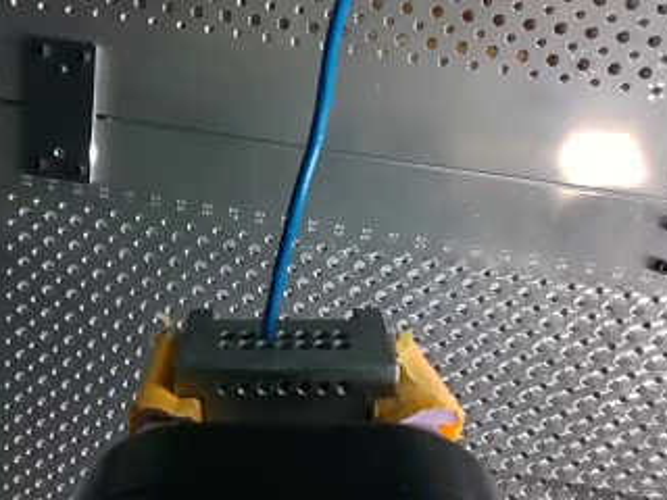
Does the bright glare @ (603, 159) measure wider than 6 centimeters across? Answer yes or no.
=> No
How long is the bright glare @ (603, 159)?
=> 5.6 centimeters
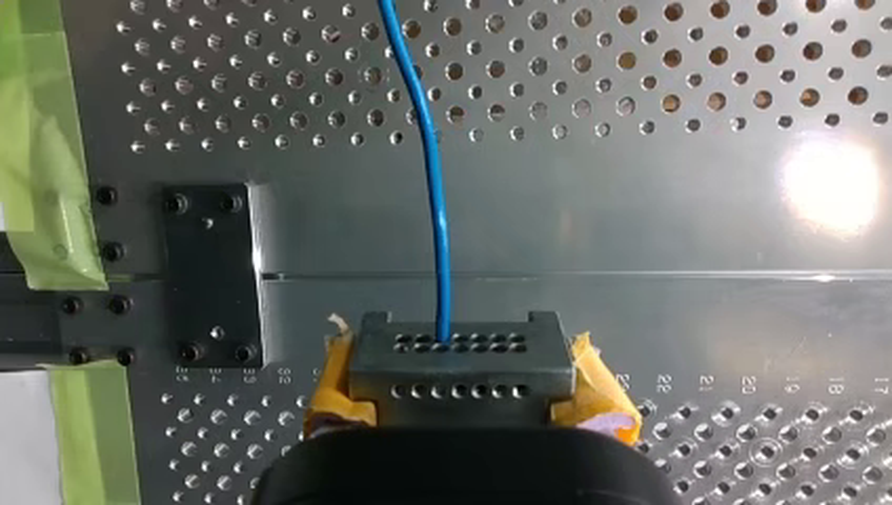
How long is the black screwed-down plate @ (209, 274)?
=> 9.8 centimeters
